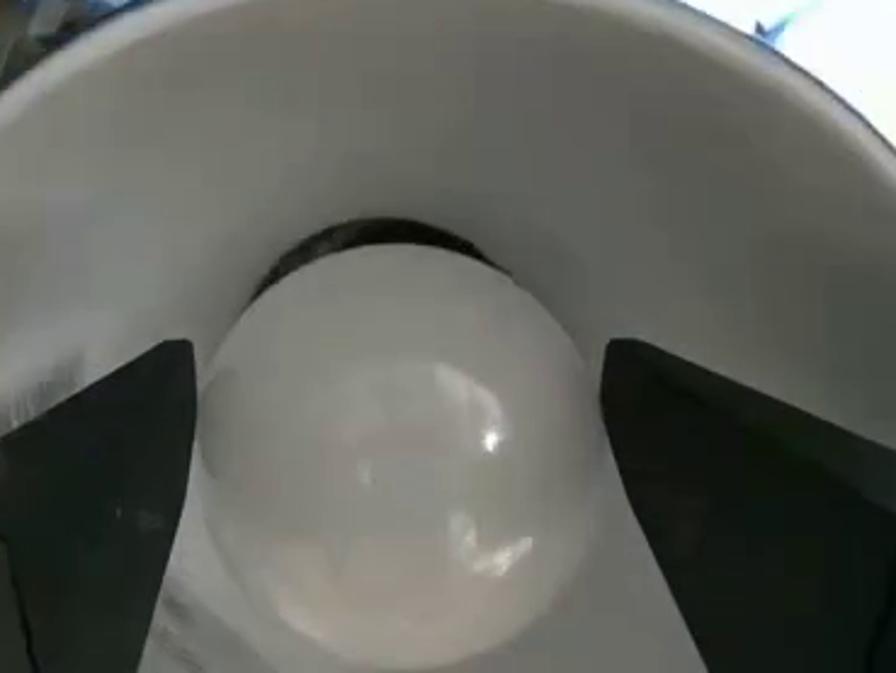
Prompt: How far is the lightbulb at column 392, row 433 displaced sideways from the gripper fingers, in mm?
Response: left 3

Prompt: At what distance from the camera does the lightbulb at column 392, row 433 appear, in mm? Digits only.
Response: 102

